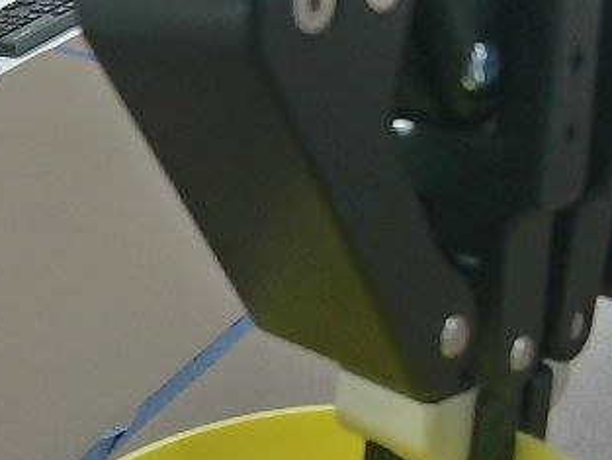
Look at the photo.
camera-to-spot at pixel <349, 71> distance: 0.091 m.
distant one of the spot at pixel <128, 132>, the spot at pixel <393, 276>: The spot at pixel <128, 132>.
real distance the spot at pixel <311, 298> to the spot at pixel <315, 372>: 0.295 m.
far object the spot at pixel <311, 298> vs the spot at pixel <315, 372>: The spot at pixel <315, 372>.
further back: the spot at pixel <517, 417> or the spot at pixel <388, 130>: The spot at pixel <517, 417>.
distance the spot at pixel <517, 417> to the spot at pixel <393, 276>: 0.038 m.
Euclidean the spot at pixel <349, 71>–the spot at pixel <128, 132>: 0.551 m.
